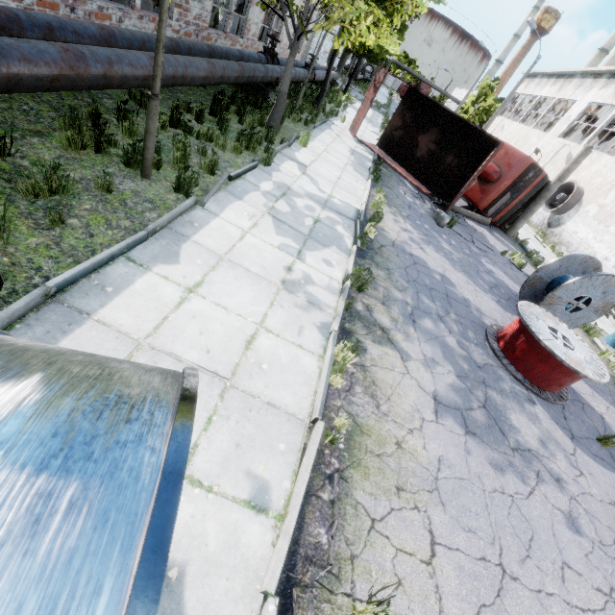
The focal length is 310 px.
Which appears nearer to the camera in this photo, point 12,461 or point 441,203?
point 12,461

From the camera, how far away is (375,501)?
3191 millimetres

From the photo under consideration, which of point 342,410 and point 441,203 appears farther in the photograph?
point 441,203

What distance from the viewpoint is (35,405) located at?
2.81 ft

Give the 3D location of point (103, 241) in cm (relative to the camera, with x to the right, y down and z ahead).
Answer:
(-265, -85, 399)

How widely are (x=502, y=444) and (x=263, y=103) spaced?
13.1 metres

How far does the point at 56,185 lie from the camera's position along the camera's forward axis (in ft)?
13.3

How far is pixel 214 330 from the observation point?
3.77 meters

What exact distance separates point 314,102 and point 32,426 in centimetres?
1873

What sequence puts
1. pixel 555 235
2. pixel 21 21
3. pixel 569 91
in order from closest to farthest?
1. pixel 21 21
2. pixel 555 235
3. pixel 569 91

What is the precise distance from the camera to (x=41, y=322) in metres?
2.97

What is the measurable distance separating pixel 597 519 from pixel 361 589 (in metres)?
4.21

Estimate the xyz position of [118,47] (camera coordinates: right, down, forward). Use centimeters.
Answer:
(-385, -529, 626)

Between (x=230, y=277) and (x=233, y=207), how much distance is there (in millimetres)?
2107

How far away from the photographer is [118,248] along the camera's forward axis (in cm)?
383

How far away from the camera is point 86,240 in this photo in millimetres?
3879

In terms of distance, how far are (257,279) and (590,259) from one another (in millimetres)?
9124

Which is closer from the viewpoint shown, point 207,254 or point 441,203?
point 207,254

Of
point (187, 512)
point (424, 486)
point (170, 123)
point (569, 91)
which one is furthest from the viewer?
point (569, 91)

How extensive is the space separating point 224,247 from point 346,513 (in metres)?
4.00

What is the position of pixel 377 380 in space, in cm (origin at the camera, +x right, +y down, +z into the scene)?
(101, 105, 444)

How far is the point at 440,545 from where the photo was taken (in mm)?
3172

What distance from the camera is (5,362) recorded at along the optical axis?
0.98 m
